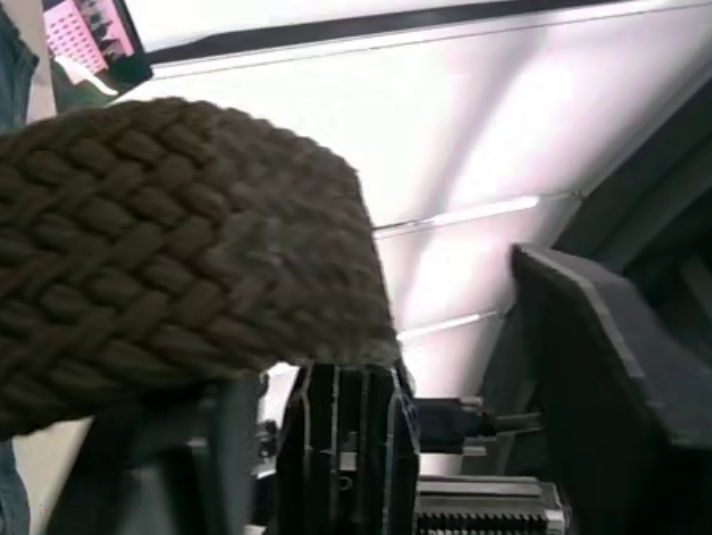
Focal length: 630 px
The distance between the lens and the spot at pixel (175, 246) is 6 centimetres.
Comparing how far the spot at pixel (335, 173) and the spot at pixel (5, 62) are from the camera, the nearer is the spot at pixel (335, 173).
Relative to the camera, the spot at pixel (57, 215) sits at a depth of 6 centimetres.
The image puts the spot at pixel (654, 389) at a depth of 7 centimetres.
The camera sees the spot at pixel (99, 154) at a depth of 7 centimetres.
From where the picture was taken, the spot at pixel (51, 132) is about 7 centimetres away.
